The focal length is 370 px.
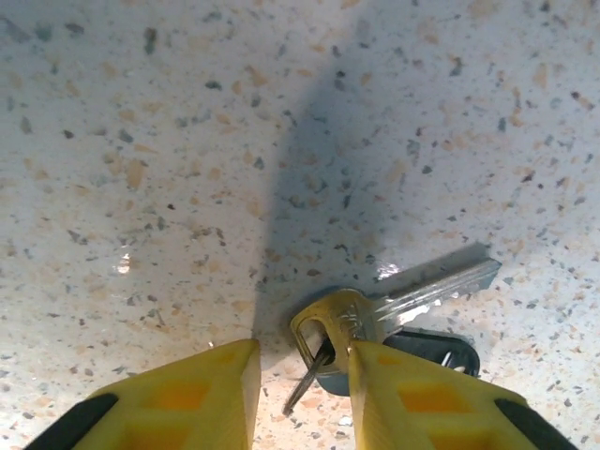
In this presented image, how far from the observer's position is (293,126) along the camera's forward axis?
7.3 cm

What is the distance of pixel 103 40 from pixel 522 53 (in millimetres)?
81

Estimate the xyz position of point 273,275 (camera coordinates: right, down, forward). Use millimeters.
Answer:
(-6, 12, 85)

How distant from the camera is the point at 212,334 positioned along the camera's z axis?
8.8 cm

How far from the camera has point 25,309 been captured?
79mm

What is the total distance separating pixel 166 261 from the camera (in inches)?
3.13

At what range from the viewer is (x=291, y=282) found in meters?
0.086

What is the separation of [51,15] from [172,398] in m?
0.072

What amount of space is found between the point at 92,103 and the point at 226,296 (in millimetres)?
48

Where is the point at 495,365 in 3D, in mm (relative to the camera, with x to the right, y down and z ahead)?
(58, 42, 107)

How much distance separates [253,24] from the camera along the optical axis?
65mm

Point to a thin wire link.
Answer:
[305, 382]

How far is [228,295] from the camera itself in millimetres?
85

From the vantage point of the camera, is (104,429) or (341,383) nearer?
(104,429)

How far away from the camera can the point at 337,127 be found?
0.074 meters

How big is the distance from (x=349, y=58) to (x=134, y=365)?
0.278ft

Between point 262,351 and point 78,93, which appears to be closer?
point 78,93
